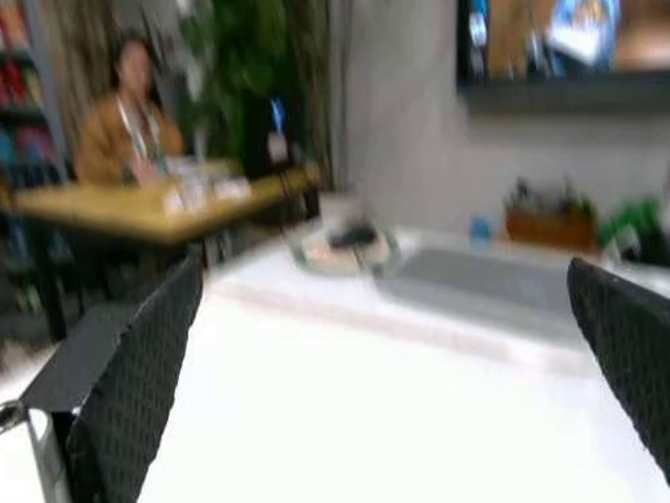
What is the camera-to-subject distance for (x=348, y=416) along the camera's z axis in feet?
1.433

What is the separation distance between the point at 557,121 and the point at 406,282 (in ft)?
5.945

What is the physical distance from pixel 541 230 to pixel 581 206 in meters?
0.177

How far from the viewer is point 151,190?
5.184 ft

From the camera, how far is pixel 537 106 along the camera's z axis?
6.951 ft

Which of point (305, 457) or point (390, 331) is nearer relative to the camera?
point (305, 457)

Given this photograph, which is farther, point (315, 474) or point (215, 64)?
point (215, 64)

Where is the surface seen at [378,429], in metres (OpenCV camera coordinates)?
(0.043, 0.130, 0.416)

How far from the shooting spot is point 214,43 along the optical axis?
256.9 centimetres

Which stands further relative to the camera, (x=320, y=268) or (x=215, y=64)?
(x=215, y=64)

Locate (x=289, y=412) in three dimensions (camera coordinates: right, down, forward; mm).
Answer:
(-47, 126, 448)

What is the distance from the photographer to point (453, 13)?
2262mm

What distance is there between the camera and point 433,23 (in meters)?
2.337

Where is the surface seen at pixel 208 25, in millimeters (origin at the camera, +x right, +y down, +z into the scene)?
(-745, -1001, 2562)

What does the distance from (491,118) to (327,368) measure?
204.6cm

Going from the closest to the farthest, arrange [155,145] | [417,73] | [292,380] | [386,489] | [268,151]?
1. [386,489]
2. [292,380]
3. [268,151]
4. [155,145]
5. [417,73]

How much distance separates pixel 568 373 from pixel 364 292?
0.977 feet

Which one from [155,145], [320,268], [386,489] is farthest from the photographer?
[155,145]

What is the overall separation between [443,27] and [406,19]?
226 mm

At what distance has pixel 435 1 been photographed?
2.299 metres

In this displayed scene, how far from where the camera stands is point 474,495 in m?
0.342

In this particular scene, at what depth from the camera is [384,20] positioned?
8.222 ft

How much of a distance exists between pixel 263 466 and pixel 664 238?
74.8 centimetres
